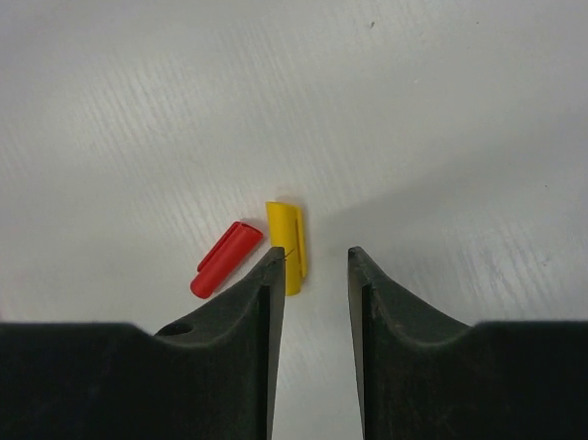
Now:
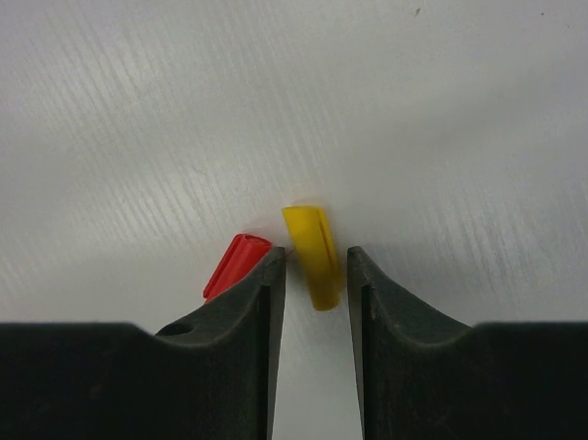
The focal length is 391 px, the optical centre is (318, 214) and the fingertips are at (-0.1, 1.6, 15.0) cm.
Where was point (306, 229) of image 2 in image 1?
[283, 223]
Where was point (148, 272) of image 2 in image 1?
[151, 249]
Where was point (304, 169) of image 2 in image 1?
[287, 168]
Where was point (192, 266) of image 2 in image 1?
[189, 244]
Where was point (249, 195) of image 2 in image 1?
[239, 188]
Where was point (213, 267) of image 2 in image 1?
[208, 246]
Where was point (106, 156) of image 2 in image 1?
[121, 150]
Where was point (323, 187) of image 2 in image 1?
[302, 185]
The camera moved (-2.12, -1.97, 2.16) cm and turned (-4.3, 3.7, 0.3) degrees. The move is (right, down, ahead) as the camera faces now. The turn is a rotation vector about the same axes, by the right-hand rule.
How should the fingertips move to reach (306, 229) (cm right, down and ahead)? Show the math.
In image 1: (283, 223)
Lens distortion: small
Corrected for the turn = (283, 223) rotated by (4.3, -3.7, -0.3) degrees = (257, 194)
Parallax in x = 257 - 306 = -49 px
Pixels from centre = 257 - 318 = -61 px
Depth = (focal length × move right - pixels from centre × move ahead) / parallax = (391 × (-2.12) - (-61) × 2.16) / (-49) = (-828.92 - (-131.76)) / (-49) = -697.16 / (-49) = 14.2 cm
Right of the camera = (x - centre x) × depth / focal length = (306 - 318) × 14.2 / 391 = -0.4 cm
Down from the camera = (y - centre y) × depth / focal length = (229 - 214) × 14.2 / 391 = 0.5 cm
From the fingertips = (right, down, depth) - fingertips = (-0.4, 0.5, 14.2) - (-0.1, 1.6, 15.0) = (-0.3, -1.1, -0.8) cm
Would closing now pinch that exact spot? maybe
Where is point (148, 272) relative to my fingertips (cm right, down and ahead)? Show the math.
In image 1: (151, 249)
Lens distortion: small
Corrected for the turn = (151, 249) rotated by (4.3, -3.7, -0.3) degrees = (121, 221)
Parallax in y = 221 - 272 = -51 px
Pixels from centre = 221 - 214 = 7 px
Depth = (focal length × move down - pixels from centre × move ahead) / parallax = (391 × (-1.97) - 7 × 2.16) / (-51) = (-770.27 - 15.12) / (-51) = -785.39 / (-51) = 15.4 cm
Right of the camera = (x - centre x) × depth / focal length = (148 - 318) × 15.4 / 391 = -6.7 cm
Down from the camera = (y - centre y) × depth / focal length = (272 - 214) × 15.4 / 391 = 2.3 cm
From the fingertips = (right, down, depth) - fingertips = (-6.7, 2.3, 15.4) - (-0.1, 1.6, 15.0) = (-6.6, 0.7, 0.4) cm
Would closing now pinch that exact spot? no
